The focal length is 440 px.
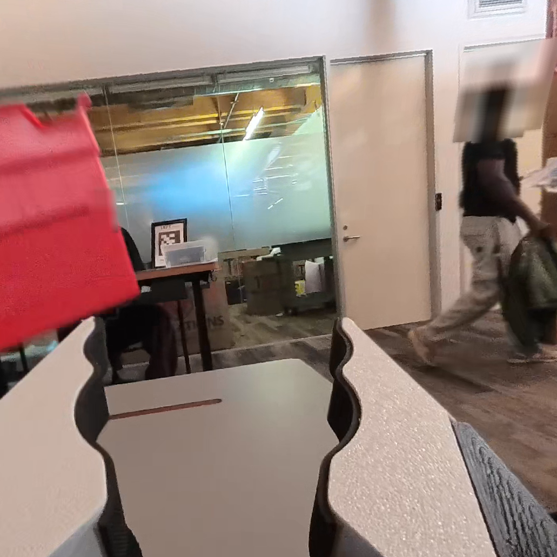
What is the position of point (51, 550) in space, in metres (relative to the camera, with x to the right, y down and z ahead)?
(-0.034, 0.041, 0.054)

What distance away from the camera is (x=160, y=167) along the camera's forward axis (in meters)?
3.92

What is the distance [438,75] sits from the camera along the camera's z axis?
174.63 inches

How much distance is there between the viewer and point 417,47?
14.385 ft

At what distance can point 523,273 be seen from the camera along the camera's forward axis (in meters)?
2.71

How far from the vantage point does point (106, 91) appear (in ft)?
12.59

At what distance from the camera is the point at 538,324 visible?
2.77 m

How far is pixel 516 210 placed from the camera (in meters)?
2.68

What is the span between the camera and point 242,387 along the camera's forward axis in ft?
1.99

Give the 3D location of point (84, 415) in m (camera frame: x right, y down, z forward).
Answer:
(-0.043, 0.031, 0.086)

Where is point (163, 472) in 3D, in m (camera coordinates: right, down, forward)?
(-0.108, 0.183, 0.364)

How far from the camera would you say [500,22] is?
14.907 ft
